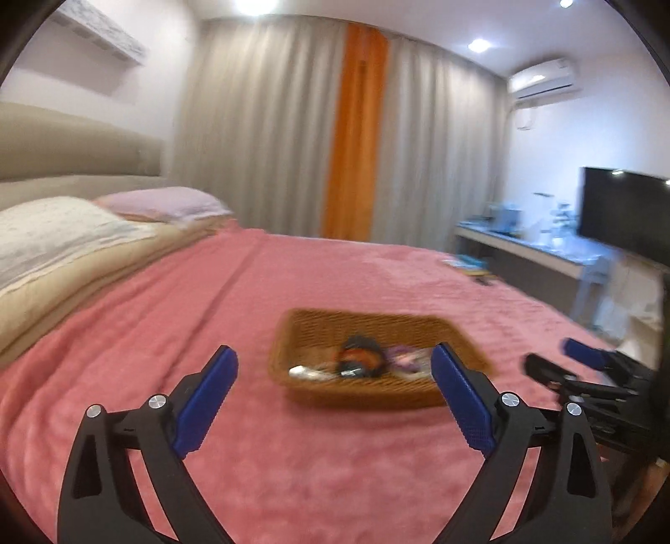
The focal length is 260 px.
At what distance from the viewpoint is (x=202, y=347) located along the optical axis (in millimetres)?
357

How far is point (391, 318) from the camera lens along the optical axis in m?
0.42

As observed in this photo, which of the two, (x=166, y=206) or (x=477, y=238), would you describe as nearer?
(x=166, y=206)

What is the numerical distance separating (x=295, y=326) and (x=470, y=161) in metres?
2.47

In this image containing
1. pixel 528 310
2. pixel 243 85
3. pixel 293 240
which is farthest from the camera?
pixel 243 85

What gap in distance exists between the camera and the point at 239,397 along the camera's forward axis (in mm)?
276

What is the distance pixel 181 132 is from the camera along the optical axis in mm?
1671

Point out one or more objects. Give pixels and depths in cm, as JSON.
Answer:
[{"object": "wicker basket", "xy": [318, 331], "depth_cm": 41.3}]

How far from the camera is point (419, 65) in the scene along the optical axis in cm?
171.4

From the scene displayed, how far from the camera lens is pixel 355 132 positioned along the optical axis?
188.1 cm

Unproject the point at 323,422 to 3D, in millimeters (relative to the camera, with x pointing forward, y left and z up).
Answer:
(259, 13, -165)

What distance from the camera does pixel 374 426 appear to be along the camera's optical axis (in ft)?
0.85

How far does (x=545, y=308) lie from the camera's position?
0.72 meters

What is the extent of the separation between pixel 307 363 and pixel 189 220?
747 mm

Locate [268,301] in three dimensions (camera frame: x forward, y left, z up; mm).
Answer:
(561, 147, -55)

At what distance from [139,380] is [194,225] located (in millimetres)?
756

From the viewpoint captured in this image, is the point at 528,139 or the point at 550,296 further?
the point at 528,139

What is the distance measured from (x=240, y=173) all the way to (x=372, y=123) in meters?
1.17
